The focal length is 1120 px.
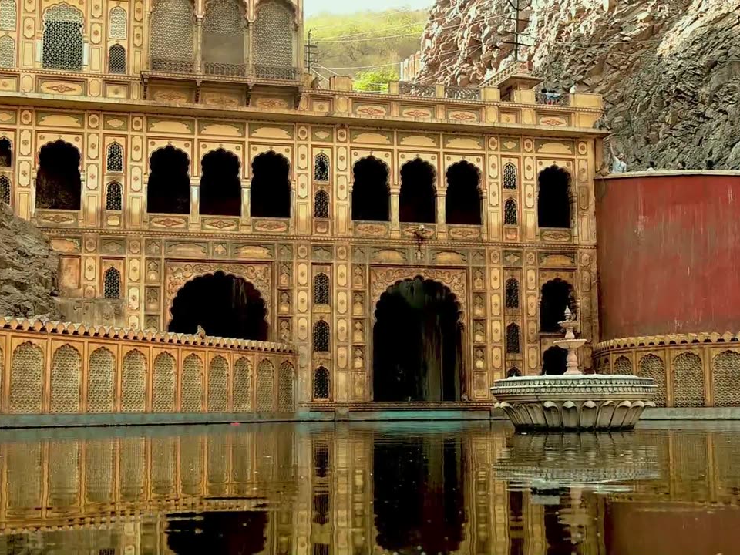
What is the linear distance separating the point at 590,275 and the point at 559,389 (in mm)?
14603

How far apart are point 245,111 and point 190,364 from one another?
7340 mm

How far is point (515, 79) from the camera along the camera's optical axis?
97.9 feet

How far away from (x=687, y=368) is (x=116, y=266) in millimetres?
13446

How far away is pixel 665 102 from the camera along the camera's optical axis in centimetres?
4135

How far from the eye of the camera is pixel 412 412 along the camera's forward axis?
26.8 metres

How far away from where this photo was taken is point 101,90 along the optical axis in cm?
2702

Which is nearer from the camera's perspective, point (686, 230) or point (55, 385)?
point (55, 385)

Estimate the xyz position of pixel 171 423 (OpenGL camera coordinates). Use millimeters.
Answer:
(-3886, -2860, -22012)

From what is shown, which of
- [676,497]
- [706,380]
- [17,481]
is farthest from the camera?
[706,380]

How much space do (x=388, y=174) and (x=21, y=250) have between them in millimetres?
9220

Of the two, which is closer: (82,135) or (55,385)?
(55,385)

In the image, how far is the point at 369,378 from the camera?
27.4m

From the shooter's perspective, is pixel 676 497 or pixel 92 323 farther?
pixel 92 323

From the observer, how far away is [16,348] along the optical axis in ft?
62.7

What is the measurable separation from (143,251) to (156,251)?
31 centimetres

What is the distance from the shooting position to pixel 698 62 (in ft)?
133

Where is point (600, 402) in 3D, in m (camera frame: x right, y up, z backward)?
(3.07, -1.66, -14.85)

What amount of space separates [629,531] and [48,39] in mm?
25245

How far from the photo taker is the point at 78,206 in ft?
94.0

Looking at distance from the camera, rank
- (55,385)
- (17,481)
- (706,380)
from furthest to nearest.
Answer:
(706,380) → (55,385) → (17,481)

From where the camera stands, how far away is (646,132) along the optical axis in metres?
41.9

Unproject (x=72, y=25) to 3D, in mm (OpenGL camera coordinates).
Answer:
(-7234, 6127, -27404)
